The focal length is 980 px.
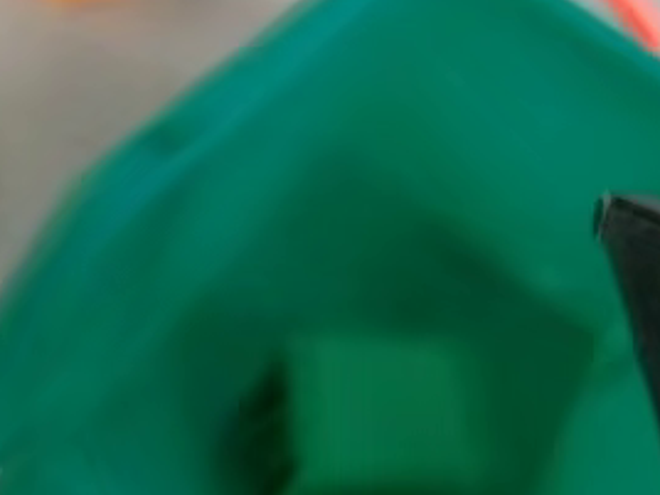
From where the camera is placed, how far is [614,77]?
0.235 m

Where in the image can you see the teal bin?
(193, 215)

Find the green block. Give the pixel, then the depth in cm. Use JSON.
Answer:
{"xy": [375, 424], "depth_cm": 19.1}

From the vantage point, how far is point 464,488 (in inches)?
7.79

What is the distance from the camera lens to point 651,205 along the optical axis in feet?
0.323

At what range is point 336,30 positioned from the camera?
197 mm

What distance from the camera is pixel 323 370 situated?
0.193 meters
